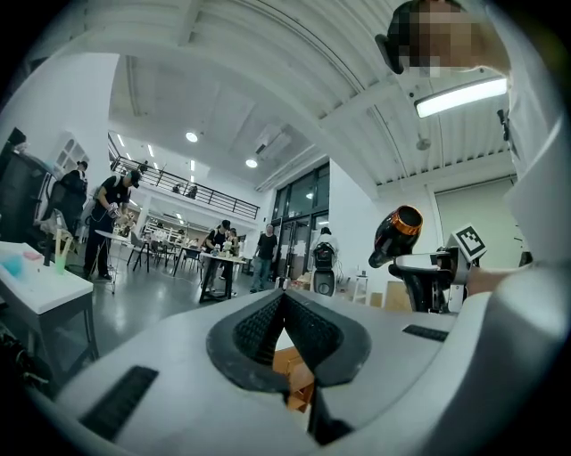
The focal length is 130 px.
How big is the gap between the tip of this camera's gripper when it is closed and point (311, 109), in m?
1.909

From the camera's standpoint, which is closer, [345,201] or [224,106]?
[345,201]

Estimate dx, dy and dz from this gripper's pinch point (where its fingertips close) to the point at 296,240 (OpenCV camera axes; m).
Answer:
(0.498, 0.528, 4.654)

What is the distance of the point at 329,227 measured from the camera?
333.9 centimetres

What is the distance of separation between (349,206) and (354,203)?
0.147 meters

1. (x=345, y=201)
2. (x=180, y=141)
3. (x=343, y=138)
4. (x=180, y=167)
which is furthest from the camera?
(x=180, y=167)

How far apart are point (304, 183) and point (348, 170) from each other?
11.803 feet

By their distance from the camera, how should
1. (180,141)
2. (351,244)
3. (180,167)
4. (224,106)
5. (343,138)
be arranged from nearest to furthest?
(343,138) → (351,244) → (224,106) → (180,141) → (180,167)

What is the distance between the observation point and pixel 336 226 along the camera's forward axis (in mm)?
3189

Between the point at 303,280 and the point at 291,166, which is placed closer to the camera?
the point at 303,280

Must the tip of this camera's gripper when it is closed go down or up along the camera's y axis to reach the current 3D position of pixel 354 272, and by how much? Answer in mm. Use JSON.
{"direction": "down", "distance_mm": 944}

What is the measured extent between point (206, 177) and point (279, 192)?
3.873m

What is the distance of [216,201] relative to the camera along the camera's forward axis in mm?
6348

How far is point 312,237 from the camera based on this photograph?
4234 millimetres

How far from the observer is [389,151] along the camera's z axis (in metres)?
1.631

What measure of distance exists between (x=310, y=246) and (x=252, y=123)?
194.38 inches

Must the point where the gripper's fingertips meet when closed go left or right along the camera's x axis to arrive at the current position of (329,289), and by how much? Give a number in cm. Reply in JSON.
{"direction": "right", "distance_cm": 68.6}

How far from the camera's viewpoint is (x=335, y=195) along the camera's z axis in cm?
346.3

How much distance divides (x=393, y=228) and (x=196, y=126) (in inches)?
278.69

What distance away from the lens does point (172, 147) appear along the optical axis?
5.066m

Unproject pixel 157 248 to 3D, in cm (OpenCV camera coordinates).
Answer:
(-368.2, 69.1, 310.0)

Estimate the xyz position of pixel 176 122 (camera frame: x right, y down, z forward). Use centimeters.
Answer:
(-458.3, -443.3, 404.0)

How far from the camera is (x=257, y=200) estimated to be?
7.482 meters

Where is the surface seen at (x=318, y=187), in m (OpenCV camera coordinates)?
(1.327, -1.361, 4.710)

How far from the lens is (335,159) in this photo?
5.887 feet

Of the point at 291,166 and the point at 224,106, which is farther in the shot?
the point at 291,166

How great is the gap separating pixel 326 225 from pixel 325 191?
1.241m
